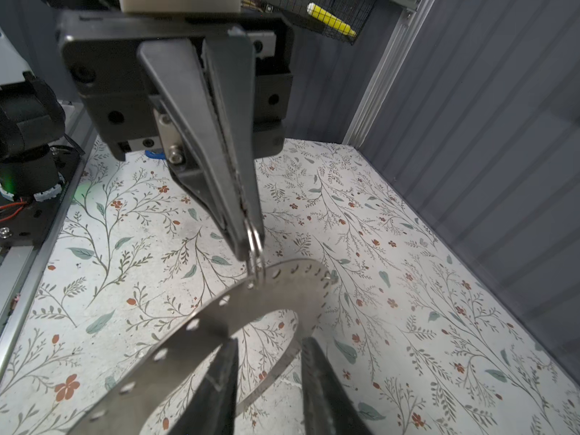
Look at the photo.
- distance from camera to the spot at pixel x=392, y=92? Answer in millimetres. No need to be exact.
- 743 millimeters.
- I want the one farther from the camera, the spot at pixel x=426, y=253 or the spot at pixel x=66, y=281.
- The spot at pixel x=426, y=253.
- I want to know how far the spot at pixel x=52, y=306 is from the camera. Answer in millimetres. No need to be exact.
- 247 millimeters.
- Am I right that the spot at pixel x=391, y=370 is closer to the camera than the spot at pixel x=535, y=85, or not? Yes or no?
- Yes.
